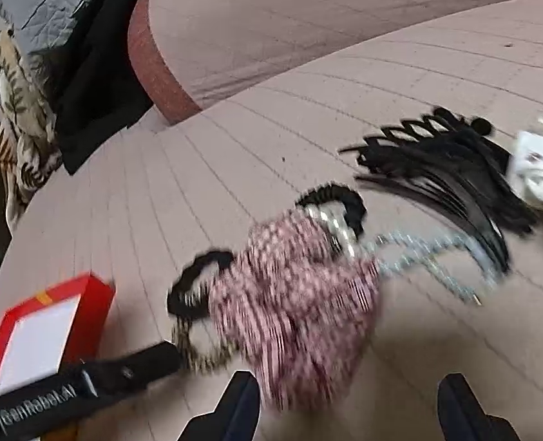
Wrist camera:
### does the camera sit more than 9 centimetres from the point at (486, 104)
Yes

### Tell me if the point at (91, 266) is nearer to the camera than 21 centimetres.
No

### How far is the point at (486, 104) from the point at (91, 266)? No need to be exact. Spell it out.
Forty-one centimetres

### The point at (190, 187) or the point at (348, 400): which one is farther away from the camera?
The point at (190, 187)

